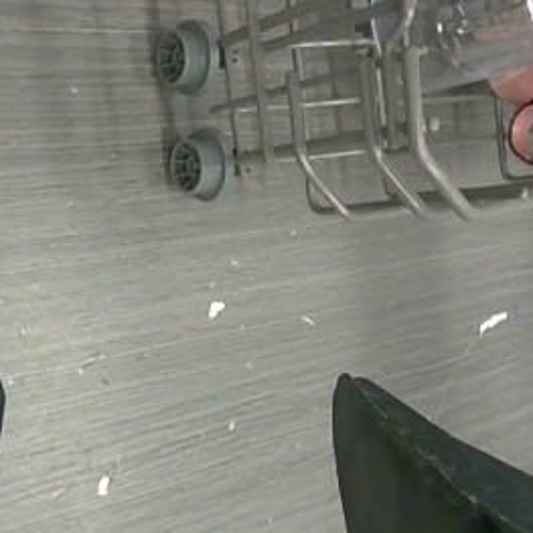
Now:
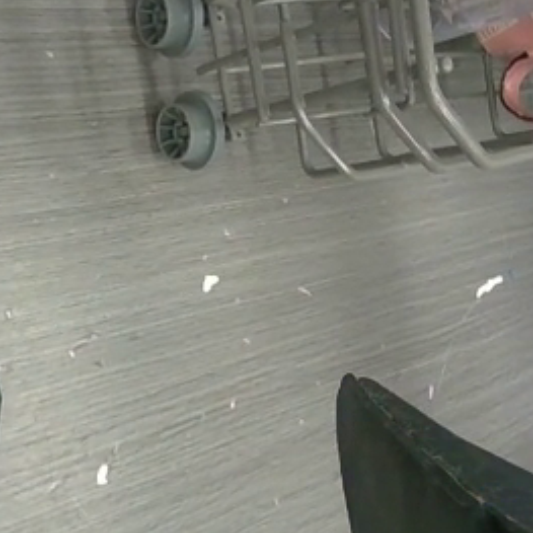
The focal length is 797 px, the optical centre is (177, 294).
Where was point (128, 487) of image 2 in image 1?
[127, 499]
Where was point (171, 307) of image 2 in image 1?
[177, 330]
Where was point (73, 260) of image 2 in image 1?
[86, 283]
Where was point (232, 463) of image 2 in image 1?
[228, 481]
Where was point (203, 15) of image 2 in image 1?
[219, 57]
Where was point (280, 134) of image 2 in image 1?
[290, 170]
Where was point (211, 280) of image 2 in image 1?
[217, 307]
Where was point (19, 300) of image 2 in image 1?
[33, 319]
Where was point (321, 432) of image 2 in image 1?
[317, 456]
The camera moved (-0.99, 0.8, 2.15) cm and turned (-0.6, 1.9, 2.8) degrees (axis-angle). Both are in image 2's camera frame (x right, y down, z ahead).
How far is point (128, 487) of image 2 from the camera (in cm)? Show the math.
Match in image 1: (127, 499)
Lens distortion: small
With the camera's turn undone = (127, 499) rotated by (0.6, -1.9, -2.8) degrees = (110, 493)
Disparity in x = 110 - 128 = -18 px
Pixels from centre = 110 - 177 = -67 px
Depth = (focal length · move right - pixels from centre · move ahead) / disparity = (797 · (-0.99) - (-67) · 2.15) / (-18) = (-789.03 - (-144.05)) / (-18) = -644.98 / (-18) = 35.8 cm
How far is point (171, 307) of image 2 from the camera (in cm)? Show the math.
Match in image 1: (177, 330)
Lens distortion: small
With the camera's turn undone = (177, 330) rotated by (0.6, -1.9, -2.8) degrees = (152, 322)
Disparity in x = 152 - 171 = -19 px
Pixels from centre = 152 - 177 = -25 px
Depth = (focal length · move right - pixels from centre · move ahead) / disparity = (797 · (-0.99) - (-25) · 2.15) / (-19) = (-789.03 - (-53.75)) / (-19) = -735.28 / (-19) = 38.7 cm
